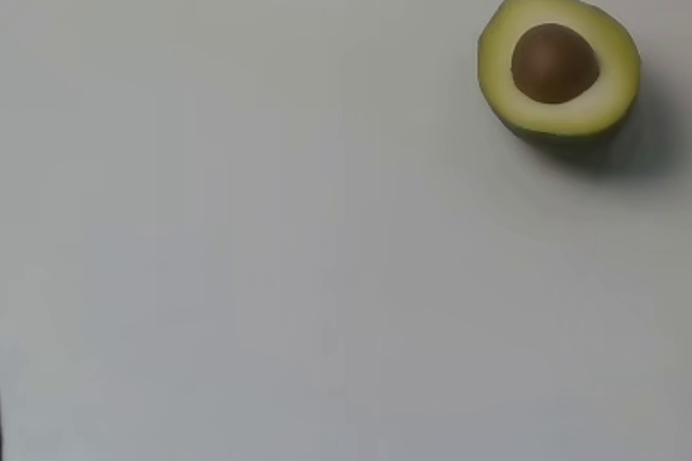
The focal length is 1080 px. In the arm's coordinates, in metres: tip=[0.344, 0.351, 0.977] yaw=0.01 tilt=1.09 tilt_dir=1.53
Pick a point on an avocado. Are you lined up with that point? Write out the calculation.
Avocado: at (560, 63)
Spot straight below the gripper: below the image
Error right in the image ≈ 0.104 m
Error up in the image ≈ 0.211 m
Image right, in the arm's axes = (cos(yaw), sin(yaw)) = (cos(0.01), sin(0.01)) = (1.000, 0.010)
Image up, in the arm's axes = (-sin(yaw), cos(yaw)) = (-0.010, 1.000)
Move = error right · image right + error up · image up = 0.104 · (1.000, 0.010) + 0.211 · (-0.010, 1.000) = (0.102, 0.212) m
Target = tip + move = (0.344, 0.351) + (0.102, 0.212) = (0.446, 0.563) m
Length of the move = √(0.102² + 0.212²) = 0.235 m
Lined up (within 0.02 m)? 0.235 ≥ 0.02, so no
